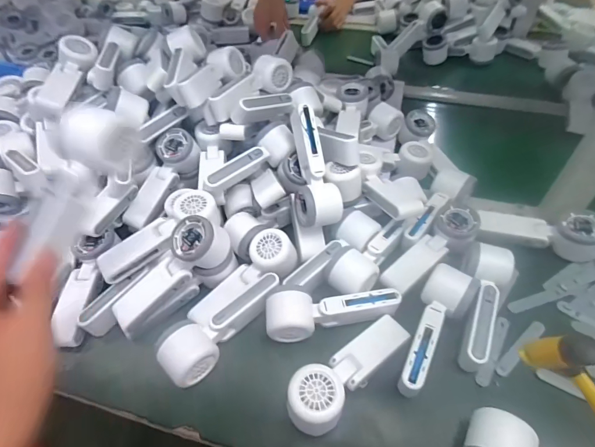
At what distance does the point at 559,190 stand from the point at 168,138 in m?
0.59

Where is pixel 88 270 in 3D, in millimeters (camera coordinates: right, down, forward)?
(-296, 66, 507)

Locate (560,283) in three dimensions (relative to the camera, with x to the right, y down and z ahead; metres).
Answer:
(0.352, 0.080, 0.472)

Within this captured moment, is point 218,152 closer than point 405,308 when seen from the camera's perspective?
No

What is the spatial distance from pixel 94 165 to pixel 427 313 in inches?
15.16

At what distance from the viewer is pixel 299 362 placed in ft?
1.46

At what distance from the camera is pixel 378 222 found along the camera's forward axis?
0.52m

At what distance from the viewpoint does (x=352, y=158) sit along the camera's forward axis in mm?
500

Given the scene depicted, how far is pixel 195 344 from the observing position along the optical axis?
40.7 centimetres

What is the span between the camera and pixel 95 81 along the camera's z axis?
564 millimetres

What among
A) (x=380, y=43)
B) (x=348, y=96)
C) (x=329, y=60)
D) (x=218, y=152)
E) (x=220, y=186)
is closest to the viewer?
(x=220, y=186)

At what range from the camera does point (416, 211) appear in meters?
0.48

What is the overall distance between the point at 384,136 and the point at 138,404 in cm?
56.5

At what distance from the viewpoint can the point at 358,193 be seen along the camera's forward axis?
0.52 m

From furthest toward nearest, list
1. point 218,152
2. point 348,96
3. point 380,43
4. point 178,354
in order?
point 380,43 → point 348,96 → point 218,152 → point 178,354

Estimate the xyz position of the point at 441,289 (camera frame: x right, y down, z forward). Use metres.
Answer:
(0.180, 0.082, 0.443)

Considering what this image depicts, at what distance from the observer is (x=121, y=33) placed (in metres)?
0.64

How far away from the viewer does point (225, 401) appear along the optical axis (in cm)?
41.3

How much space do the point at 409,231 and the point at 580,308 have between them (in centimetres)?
23.1

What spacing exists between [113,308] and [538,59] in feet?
3.48

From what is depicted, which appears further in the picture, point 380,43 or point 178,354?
point 380,43

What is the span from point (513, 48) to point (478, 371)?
35.07 inches

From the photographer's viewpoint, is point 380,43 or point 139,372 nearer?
point 139,372
